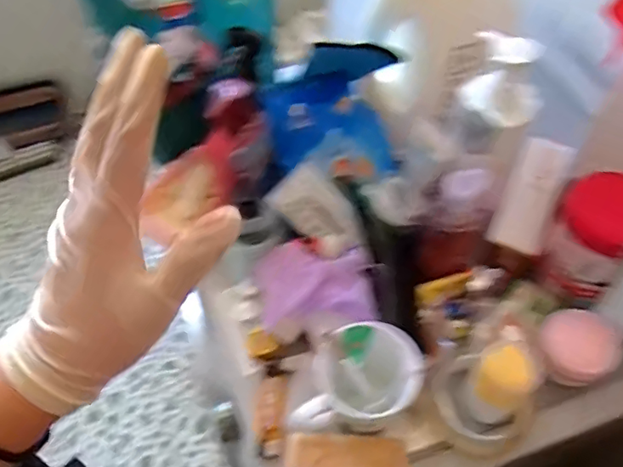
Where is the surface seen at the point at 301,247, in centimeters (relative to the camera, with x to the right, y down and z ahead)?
(-1.0, 1.4, 54.8)

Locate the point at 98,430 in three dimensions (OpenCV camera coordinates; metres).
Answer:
(-0.511, 0.474, 1.322)

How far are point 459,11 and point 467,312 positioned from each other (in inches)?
12.15

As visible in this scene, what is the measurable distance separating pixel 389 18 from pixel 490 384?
376mm

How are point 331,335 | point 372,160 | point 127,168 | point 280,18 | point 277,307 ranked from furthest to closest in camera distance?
point 280,18, point 372,160, point 277,307, point 331,335, point 127,168

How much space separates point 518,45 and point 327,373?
31.7cm

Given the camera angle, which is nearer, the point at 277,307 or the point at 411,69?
the point at 277,307

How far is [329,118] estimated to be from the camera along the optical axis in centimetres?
58.8

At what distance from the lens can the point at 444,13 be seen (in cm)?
56.2

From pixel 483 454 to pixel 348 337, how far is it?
0.17m

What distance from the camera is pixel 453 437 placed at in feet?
1.66

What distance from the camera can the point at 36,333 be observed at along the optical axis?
25.1cm

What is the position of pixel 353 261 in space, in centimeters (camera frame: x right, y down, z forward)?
(4.1, 2.8, 53.9)

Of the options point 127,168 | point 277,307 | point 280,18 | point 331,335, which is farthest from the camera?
point 280,18

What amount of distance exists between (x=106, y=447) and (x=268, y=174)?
3.309 feet

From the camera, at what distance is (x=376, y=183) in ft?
1.87

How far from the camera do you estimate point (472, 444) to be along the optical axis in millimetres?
503

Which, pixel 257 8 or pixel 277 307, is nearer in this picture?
pixel 277 307

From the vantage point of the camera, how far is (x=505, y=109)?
19.52 inches

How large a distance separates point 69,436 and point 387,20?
121.0 centimetres

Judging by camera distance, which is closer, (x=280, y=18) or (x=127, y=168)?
(x=127, y=168)

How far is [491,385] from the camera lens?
1.566ft

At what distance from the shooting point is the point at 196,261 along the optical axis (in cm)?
24.1
